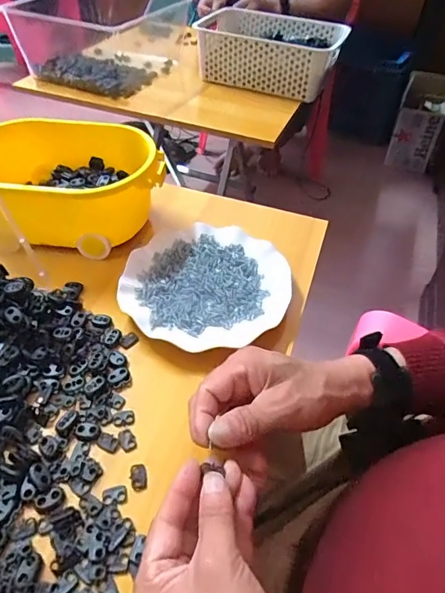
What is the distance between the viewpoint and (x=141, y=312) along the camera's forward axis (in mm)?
449

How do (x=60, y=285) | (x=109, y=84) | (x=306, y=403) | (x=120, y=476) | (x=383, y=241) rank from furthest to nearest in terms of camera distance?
(x=383, y=241), (x=109, y=84), (x=60, y=285), (x=120, y=476), (x=306, y=403)

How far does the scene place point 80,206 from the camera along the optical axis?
457 mm

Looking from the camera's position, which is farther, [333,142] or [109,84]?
[333,142]

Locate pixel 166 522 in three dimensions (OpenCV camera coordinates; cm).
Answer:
(-3.6, 14.2, 29.5)

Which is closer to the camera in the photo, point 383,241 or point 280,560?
point 280,560

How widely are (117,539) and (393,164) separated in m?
1.65

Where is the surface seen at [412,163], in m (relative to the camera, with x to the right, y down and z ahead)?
(0.739, -0.521, 1.641)

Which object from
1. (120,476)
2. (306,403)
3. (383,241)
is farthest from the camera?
(383,241)

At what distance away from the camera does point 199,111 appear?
2.762 feet

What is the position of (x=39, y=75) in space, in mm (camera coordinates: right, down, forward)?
(-404, -491, 900)

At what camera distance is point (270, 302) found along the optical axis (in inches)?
18.48

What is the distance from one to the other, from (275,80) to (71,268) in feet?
2.06

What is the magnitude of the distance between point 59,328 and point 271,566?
0.28m

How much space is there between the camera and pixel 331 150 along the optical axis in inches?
62.79

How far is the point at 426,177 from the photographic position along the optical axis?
65.70 inches

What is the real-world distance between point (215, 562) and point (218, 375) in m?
0.12

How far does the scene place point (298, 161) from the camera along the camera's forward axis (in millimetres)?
1548

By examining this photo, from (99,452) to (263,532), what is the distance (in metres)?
0.16

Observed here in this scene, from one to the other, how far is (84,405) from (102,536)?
10.7 cm

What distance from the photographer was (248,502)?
317 millimetres

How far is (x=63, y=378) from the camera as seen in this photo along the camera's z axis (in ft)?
1.36

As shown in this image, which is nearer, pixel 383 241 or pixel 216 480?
pixel 216 480
